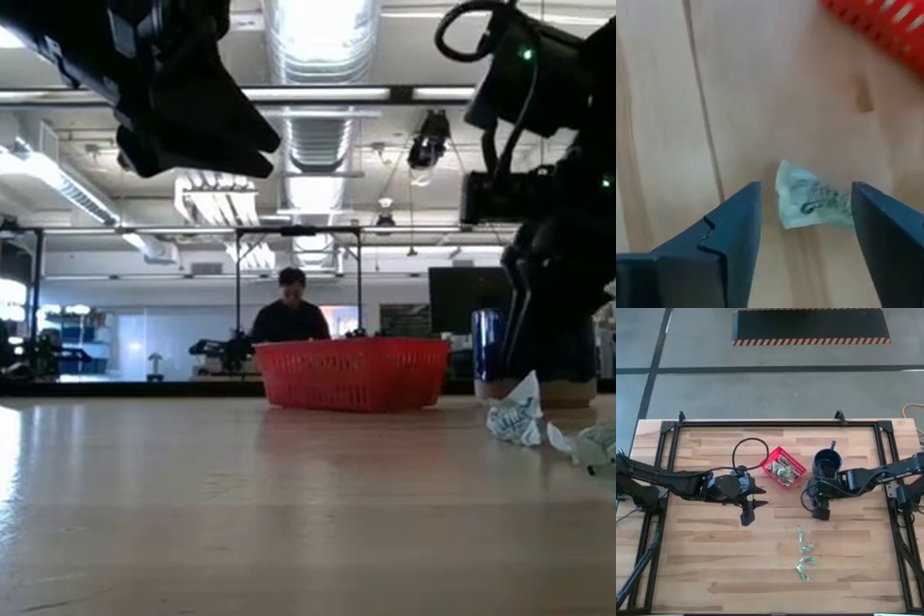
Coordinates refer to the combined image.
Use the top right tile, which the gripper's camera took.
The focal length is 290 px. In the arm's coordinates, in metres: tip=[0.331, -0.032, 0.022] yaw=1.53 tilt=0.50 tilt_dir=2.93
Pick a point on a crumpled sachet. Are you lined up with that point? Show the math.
Crumpled sachet: at (811, 205)
Spot straight below the gripper: (804, 194)
Offset right in the picture ≈ 0.003 m
Offset up in the picture ≈ -0.005 m
Picture right, in the arm's axes = (cos(yaw), sin(yaw)) = (cos(1.53), sin(1.53)) = (0.041, 0.999)
Picture up, in the arm's axes = (-sin(yaw), cos(yaw)) = (-0.999, 0.041)
Move = offset right × picture right + offset up × picture up = 0.003 × (0.041, 0.999) + (-0.005) × (-0.999, 0.041) = (0.005, 0.003) m
New position = tip + move = (0.331, -0.032) + (0.005, 0.003) = (0.336, -0.029) m
Length of the move = √(0.005² + 0.003²) = 0.006 m
Lined up (within 0.02 m)? 0.006 < 0.02, so yes
